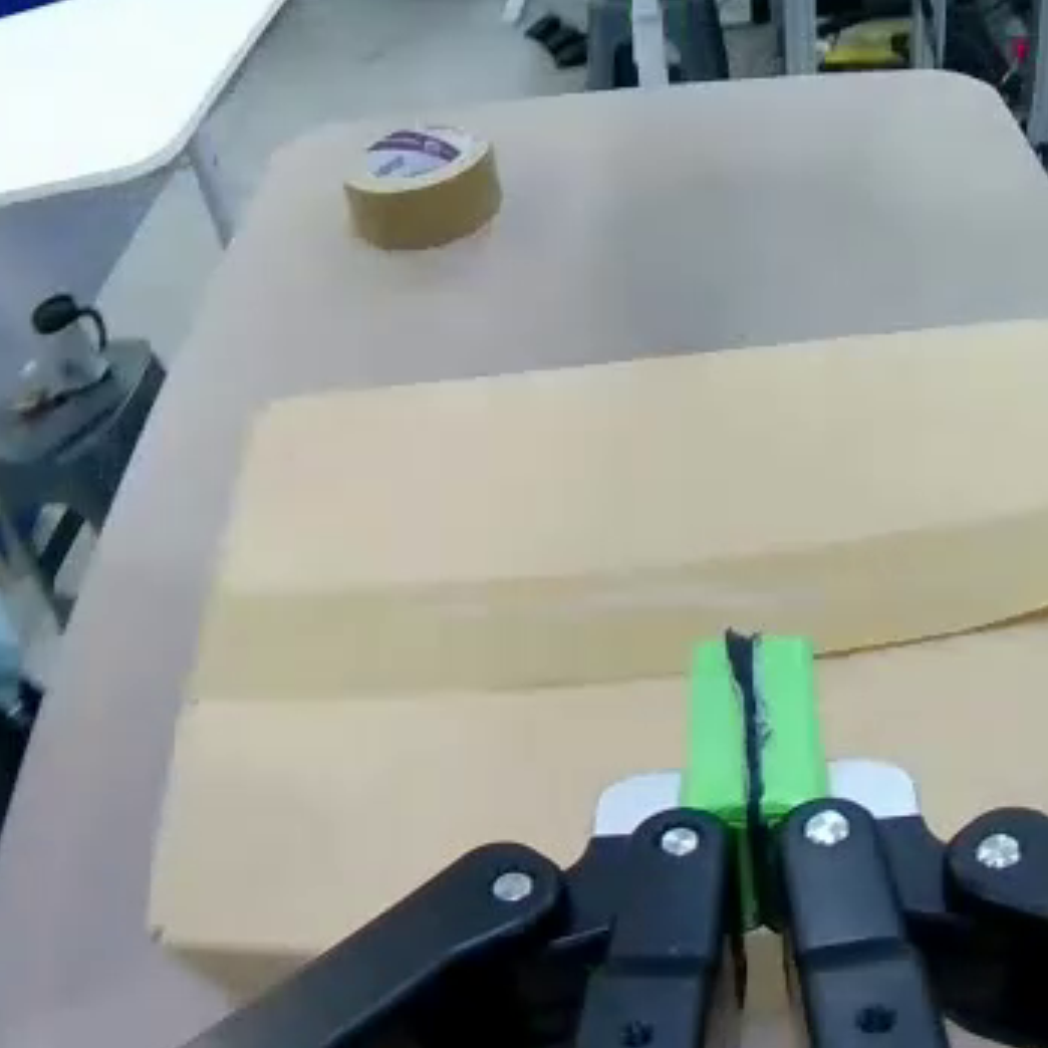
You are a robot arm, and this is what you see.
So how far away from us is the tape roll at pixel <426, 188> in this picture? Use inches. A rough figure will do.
28 in
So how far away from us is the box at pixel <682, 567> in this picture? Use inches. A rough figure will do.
15 in
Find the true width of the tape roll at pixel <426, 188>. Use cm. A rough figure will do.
10 cm
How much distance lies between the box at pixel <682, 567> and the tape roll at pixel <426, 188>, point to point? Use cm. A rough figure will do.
41 cm
